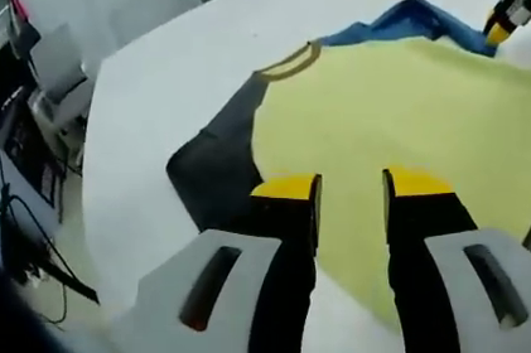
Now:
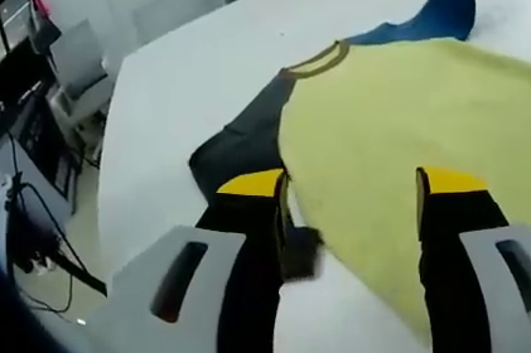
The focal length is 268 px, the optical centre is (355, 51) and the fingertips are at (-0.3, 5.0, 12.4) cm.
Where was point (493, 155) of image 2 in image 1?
[463, 155]
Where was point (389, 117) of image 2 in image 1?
[359, 119]
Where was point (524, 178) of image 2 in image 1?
[494, 179]
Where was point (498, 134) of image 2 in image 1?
[469, 134]
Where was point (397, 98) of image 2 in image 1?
[368, 100]
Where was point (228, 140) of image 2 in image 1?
[206, 144]
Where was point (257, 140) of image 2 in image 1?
[233, 144]
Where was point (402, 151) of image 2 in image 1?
[372, 153]
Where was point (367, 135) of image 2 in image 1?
[338, 137]
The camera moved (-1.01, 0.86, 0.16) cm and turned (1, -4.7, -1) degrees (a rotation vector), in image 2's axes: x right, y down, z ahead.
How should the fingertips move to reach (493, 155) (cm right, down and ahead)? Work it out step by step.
Same point in image 1: (463, 155)
Lens distortion: too large to triangulate
Depth by eye ≈ 22.7 cm
Right of the camera ≈ 13.8 cm
Down from the camera ≈ 10.4 cm
Offset = (right, down, depth) − fingertips = (13.8, 10.4, 22.7) − (-0.3, 5.0, 12.4) = (14.1, 5.4, 10.3) cm
Between the fingers? no
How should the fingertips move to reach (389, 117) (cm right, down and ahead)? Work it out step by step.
Same point in image 1: (359, 119)
Lens distortion: small
Corrected for the turn = (359, 119) rotated by (-1, 4.7, 1) degrees = (380, 125)
Parallax in x = 380 − 389 = -9 px, too small to triangulate
Depth by eye ≈ 31.0 cm
Right of the camera ≈ 4.0 cm
Down from the camera ≈ 7.9 cm
Offset = (right, down, depth) − fingertips = (4.0, 7.9, 31.0) − (-0.3, 5.0, 12.4) = (4.3, 2.9, 18.6) cm
Between the fingers? no
